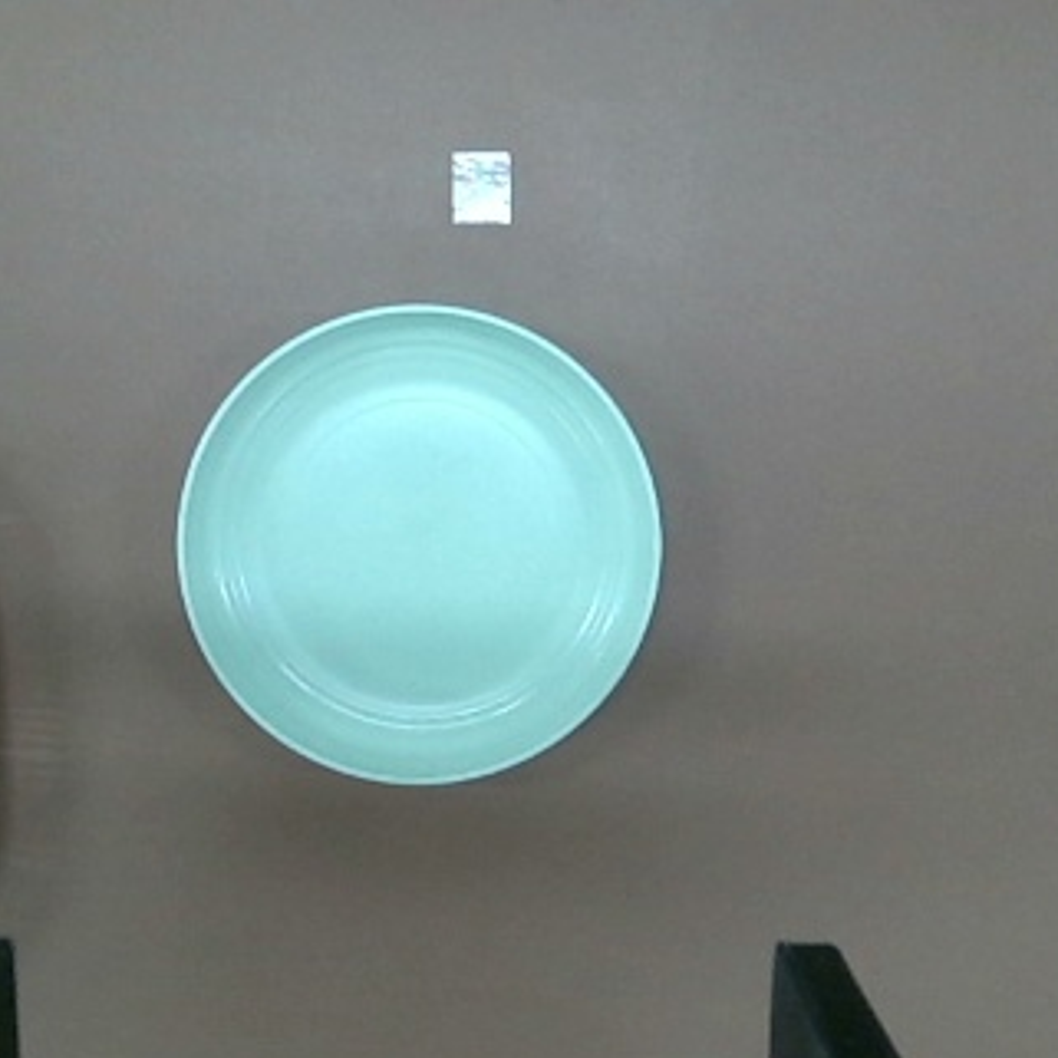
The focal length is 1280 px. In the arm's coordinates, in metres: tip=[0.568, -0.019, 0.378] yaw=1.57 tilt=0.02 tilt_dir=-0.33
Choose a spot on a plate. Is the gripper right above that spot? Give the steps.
Plate: at (420, 502)
Spot straight below the gripper: (462, 533)
Gap right in the image ≈ -0.017 m
Gap up in the image ≈ 0.013 m
Image right, in the arm's axes = (cos(yaw), sin(yaw)) = (cos(1.57), sin(1.57)) = (0.001, 1.000)
Image up, in the arm's axes = (-sin(yaw), cos(yaw)) = (-1.000, 0.001)
Move = gap right × image right + gap up × image up = -0.017 × (0.001, 1.000) + 0.013 × (-1.000, 0.001) = (-0.013, -0.017) m
Goal = tip + move = (0.568, -0.019) + (-0.013, -0.017) = (0.555, -0.036) m
Length of the move = √((-0.013)² + (-0.017)²) = 0.021 m
Lined up (within 0.02 m)? 0.021 ≥ 0.02, so no
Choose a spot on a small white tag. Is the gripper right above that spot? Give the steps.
Small white tag: at (479, 173)
Spot straight below the gripper: (462, 533)
Gap right in the image ≈ 0.011 m
Gap up in the image ≈ 0.151 m
Image right, in the arm's axes = (cos(yaw), sin(yaw)) = (cos(1.57), sin(1.57)) = (0.001, 1.000)
Image up, in the arm's axes = (-sin(yaw), cos(yaw)) = (-1.000, 0.001)
Move = gap right × image right + gap up × image up = 0.011 × (0.001, 1.000) + 0.151 × (-1.000, 0.001) = (-0.151, 0.011) m
Goal = tip + move = (0.568, -0.019) + (-0.151, 0.011) = (0.417, -0.008) m
Length of the move = √((-0.151)² + 0.011²) = 0.151 m
Lined up (within 0.02 m)? 0.151 ≥ 0.02, so no
